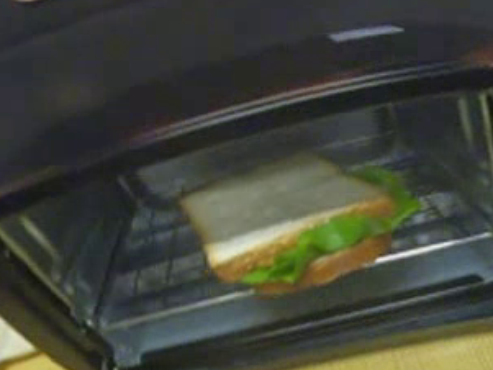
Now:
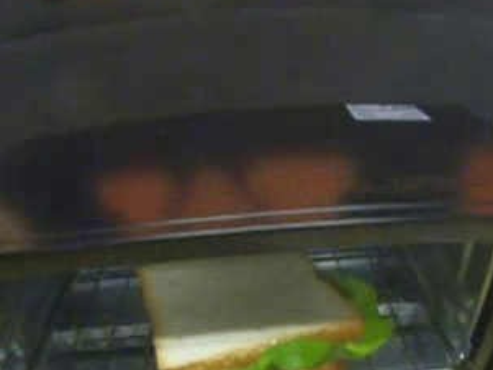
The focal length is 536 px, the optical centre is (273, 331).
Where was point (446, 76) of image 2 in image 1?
[428, 7]
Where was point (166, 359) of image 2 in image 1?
[216, 257]
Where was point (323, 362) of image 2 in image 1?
[363, 238]
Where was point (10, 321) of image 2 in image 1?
[73, 261]
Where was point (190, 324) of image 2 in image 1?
[234, 229]
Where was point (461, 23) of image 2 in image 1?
out of view
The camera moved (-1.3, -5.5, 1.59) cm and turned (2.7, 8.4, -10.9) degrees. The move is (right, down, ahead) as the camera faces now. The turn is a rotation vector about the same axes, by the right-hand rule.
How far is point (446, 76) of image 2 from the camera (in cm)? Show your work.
Match in image 1: (428, 7)
Lens distortion: too large to triangulate
Estimated depth ≈ 62.0 cm
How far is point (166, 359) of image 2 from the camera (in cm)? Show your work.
Match in image 1: (216, 257)
Lens distortion: too large to triangulate
Estimated depth ≈ 27.1 cm
